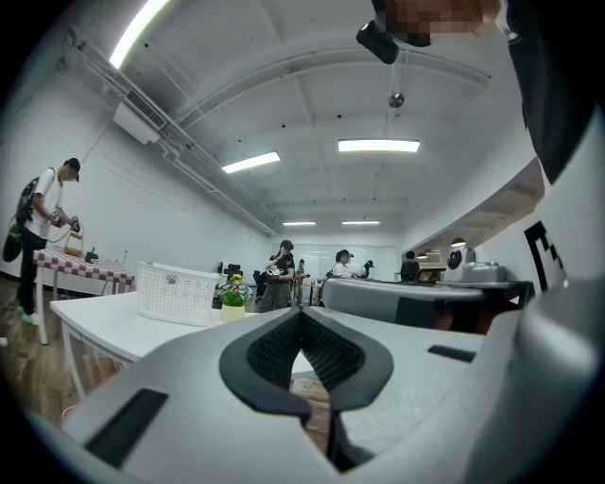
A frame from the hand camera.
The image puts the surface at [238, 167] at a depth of 2.32 m.
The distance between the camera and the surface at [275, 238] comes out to 6.33 m.
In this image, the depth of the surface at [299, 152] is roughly 2.95 m.
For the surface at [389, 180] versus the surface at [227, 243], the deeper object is the surface at [227, 243].
